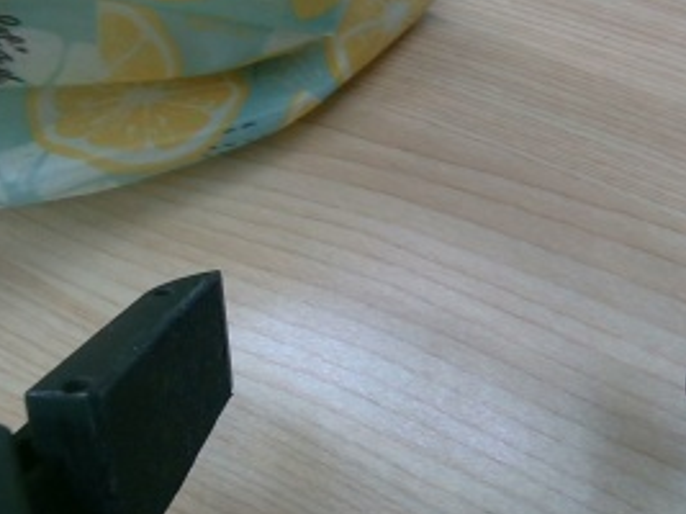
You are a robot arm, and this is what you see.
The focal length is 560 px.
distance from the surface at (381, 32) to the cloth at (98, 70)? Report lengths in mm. 75 mm or so.
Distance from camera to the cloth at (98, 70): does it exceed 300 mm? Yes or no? No
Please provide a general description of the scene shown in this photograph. The photograph shows a pale wood-grain surface with a soft patch of reflected light. A teal item with a yellow citrus-slice print, which appears to be made of a flexible material, lies at the upper left. A dark gripper finger extends into view from the lower left.
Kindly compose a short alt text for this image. A black gripper finger over a light wood-grain surface near a citrus-patterned item.
